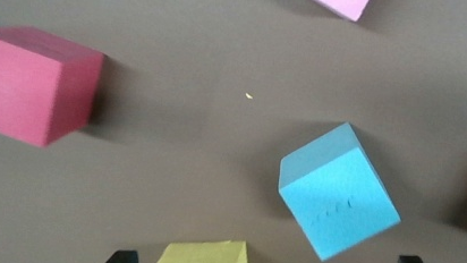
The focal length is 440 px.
the light blue block at (333, 192) - width: 6cm
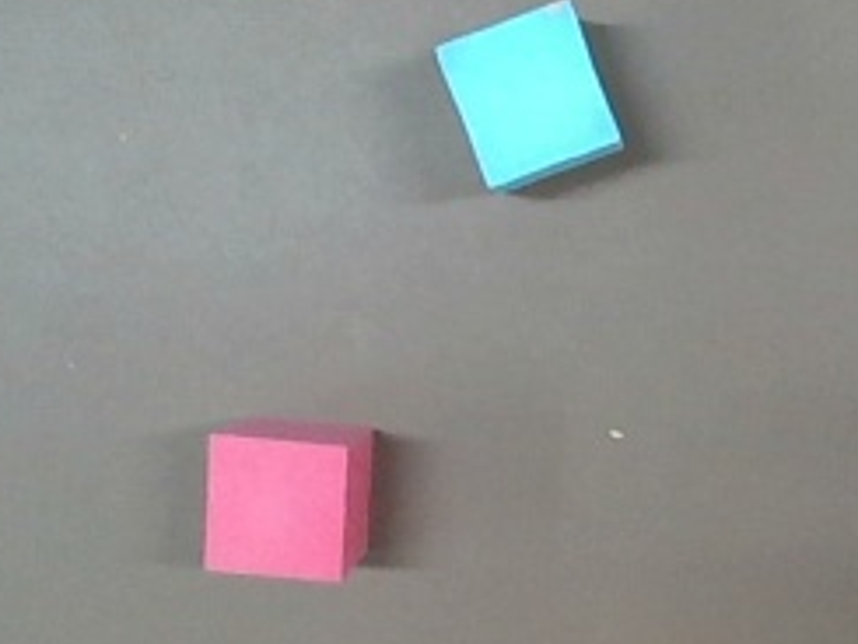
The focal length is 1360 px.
the pink block at (288, 484) - width: 7cm
